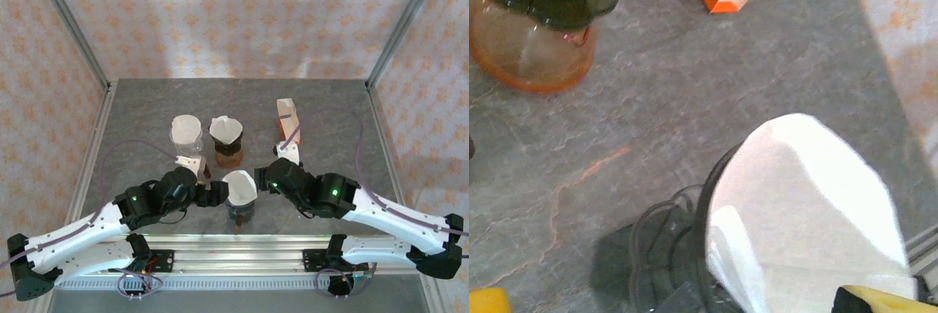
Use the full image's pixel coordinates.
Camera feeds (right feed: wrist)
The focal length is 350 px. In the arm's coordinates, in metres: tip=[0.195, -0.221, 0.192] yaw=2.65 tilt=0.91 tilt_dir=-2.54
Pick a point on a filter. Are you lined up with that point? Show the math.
Filter: at (811, 229)
Going straight down, the gripper lands at: (541, 296)
Gap right in the picture: about 0.078 m
Gap up in the picture: about 0.028 m
Picture right, in the arm's axes = (cos(yaw), sin(yaw)) = (cos(2.65), sin(2.65)) = (-0.882, 0.472)
Picture up, in the arm's axes = (-sin(yaw), cos(yaw)) = (-0.472, -0.882)
Move = gap right * picture right + gap up * picture up = 0.078 * (-0.882, 0.472) + 0.028 * (-0.472, -0.882) = (-0.082, 0.012) m
Goal = tip + move = (0.195, -0.221) + (-0.082, 0.012) = (0.113, -0.209) m
Length of the move = sqrt((-0.082)^2 + 0.012^2) = 0.083 m
Lined up (within 0.02 m)? 0.083 >= 0.02, so no
